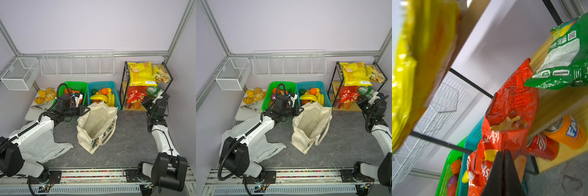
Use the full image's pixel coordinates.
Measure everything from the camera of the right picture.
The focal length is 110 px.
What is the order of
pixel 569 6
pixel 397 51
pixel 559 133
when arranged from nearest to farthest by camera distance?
pixel 397 51 < pixel 559 133 < pixel 569 6

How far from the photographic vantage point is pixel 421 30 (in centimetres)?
6.6

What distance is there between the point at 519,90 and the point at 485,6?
10.2 centimetres

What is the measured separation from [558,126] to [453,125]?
542 mm

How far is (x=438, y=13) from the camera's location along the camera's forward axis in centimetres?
7.0

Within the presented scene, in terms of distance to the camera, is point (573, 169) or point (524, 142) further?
point (573, 169)

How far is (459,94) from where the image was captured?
515mm

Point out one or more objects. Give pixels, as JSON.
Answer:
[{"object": "red snack packet", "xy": [510, 108]}]

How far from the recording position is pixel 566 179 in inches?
10.02

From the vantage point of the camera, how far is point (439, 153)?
0.777m

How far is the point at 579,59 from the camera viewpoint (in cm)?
10.5

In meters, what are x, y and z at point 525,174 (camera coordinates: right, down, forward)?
(0.117, 0.230, 0.350)

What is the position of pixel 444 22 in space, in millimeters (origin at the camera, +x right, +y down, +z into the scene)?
(-29, -47, 75)

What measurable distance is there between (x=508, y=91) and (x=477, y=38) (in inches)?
11.56

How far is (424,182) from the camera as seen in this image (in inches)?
33.73

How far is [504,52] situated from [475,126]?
0.369m

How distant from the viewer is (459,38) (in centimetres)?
9.9

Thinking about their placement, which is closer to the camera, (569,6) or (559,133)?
(559,133)
